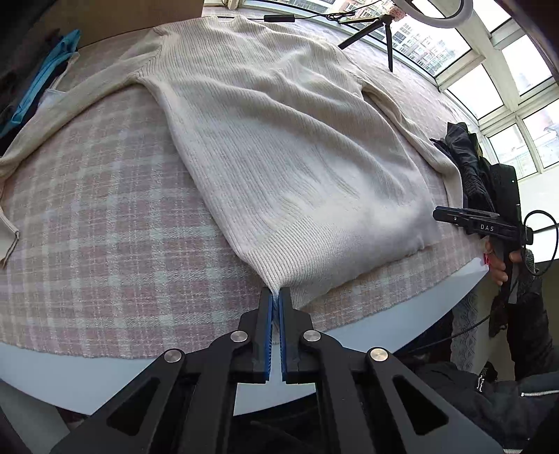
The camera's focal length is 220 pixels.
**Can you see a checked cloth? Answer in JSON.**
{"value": true}

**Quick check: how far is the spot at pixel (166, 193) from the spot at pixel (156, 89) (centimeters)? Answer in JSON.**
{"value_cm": 12.8}

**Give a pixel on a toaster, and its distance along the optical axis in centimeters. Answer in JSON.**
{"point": null, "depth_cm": null}

